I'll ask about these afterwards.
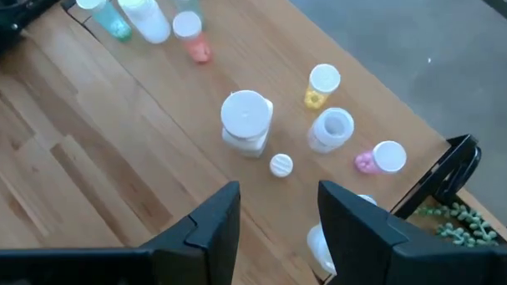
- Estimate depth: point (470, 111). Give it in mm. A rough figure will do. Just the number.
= 1295
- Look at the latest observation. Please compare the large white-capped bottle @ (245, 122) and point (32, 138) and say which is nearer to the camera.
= large white-capped bottle @ (245, 122)
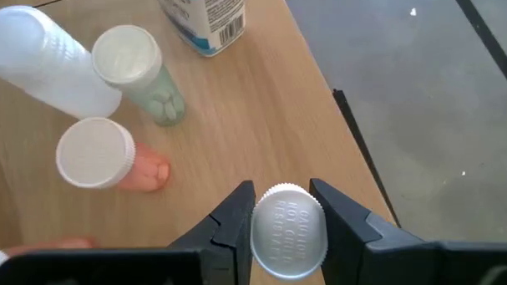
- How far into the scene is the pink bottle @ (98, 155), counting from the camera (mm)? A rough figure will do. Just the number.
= 99
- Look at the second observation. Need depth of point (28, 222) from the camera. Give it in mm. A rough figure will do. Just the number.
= 152
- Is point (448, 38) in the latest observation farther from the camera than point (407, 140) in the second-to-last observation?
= Yes
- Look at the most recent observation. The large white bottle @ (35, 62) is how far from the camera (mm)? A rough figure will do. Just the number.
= 111
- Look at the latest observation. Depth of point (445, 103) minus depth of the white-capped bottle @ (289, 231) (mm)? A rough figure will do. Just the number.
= 1190
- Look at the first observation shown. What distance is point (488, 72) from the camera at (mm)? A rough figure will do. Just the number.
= 1323
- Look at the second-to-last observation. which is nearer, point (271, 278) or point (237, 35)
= point (237, 35)
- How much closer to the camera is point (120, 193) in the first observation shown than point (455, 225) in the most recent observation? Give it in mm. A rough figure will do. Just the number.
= 691
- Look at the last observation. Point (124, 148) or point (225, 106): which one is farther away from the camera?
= point (225, 106)
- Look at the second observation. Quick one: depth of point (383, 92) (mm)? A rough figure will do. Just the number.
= 1276
